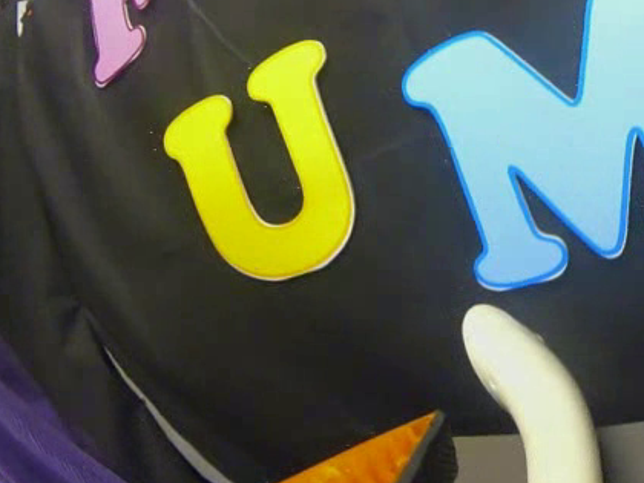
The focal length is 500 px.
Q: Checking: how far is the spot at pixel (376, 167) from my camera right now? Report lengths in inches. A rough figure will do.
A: 23 inches.
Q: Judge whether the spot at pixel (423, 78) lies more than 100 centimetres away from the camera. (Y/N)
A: N.
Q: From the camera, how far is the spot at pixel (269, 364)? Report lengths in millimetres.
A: 784 millimetres.
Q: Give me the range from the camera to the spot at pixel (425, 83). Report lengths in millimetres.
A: 513 millimetres.
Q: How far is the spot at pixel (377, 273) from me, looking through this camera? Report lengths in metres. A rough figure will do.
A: 0.63 metres.
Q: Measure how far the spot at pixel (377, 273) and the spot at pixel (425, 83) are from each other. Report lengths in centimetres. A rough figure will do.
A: 27 centimetres.
